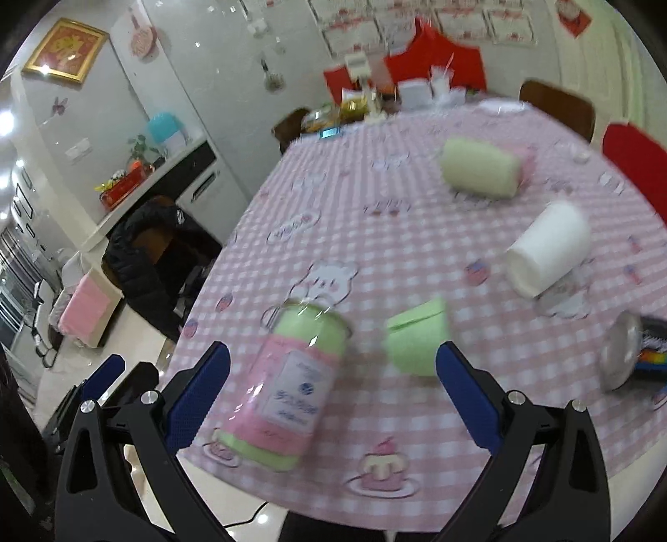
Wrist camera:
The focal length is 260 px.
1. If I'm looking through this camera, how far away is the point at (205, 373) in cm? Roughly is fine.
~9 centimetres
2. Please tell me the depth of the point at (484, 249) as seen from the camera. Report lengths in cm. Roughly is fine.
~26 centimetres
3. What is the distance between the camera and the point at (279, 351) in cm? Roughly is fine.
~18 centimetres
